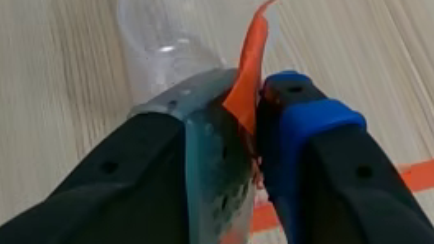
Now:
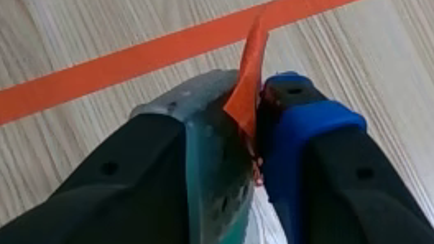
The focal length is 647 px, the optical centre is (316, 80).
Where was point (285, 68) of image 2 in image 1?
hidden
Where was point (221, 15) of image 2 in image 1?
hidden
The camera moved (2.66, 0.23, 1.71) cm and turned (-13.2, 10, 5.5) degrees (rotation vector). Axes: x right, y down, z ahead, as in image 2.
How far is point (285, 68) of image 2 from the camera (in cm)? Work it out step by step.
Same point in image 1: hidden, so can't triangulate
Depth: about 45.5 cm
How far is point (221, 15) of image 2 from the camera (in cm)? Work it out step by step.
Same point in image 1: hidden, so can't triangulate
Depth: about 44.9 cm
